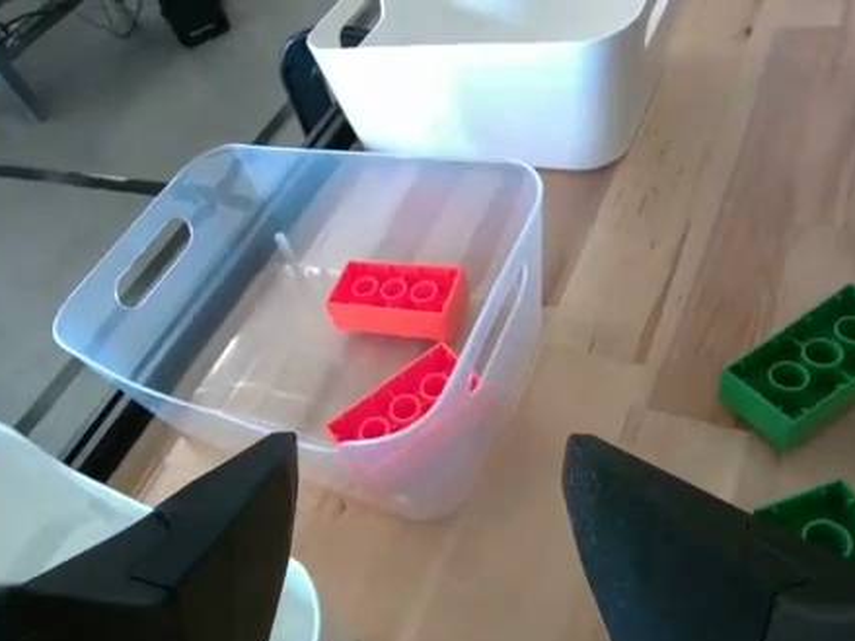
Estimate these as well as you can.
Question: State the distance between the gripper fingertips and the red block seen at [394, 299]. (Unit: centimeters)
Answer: 20.3

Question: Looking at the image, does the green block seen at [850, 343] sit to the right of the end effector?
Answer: Yes

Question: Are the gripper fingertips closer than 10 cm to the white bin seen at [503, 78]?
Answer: No

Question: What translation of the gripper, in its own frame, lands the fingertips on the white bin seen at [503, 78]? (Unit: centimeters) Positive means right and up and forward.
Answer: 5.1, 8.0, 26.3

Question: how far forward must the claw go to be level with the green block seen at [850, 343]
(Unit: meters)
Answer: 0.119

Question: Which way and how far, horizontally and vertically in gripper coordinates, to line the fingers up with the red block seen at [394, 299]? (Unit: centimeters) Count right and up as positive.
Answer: -0.6, -2.3

